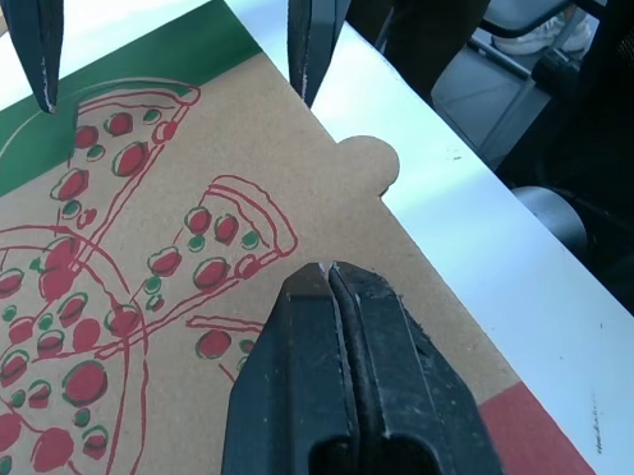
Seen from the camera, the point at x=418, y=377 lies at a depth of 6.6cm.
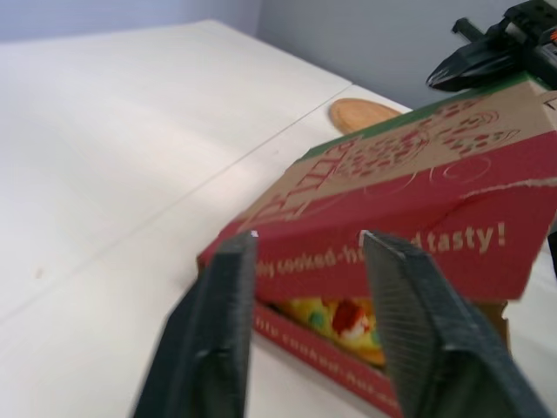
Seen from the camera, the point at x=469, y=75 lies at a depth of 25.8cm.
